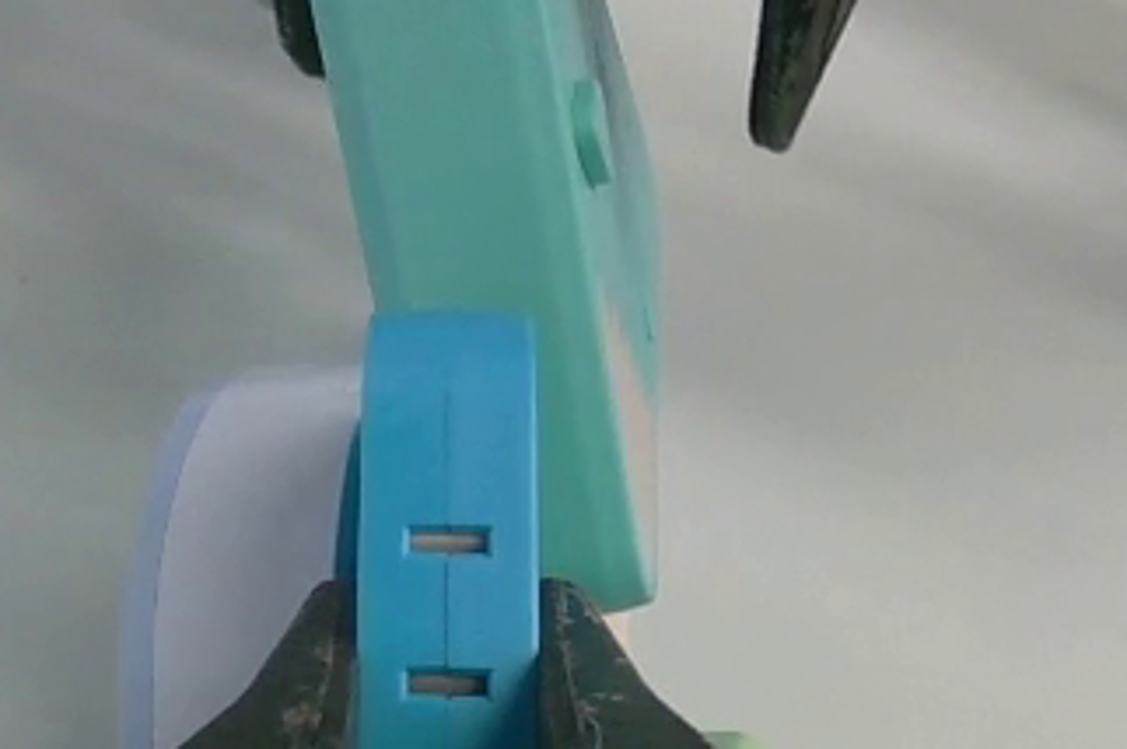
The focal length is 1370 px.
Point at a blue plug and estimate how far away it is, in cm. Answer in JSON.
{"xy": [456, 624], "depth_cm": 12.5}
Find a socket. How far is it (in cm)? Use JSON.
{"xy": [477, 64], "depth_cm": 16.8}
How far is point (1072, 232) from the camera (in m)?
0.426
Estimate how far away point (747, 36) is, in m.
0.428
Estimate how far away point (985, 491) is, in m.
0.372
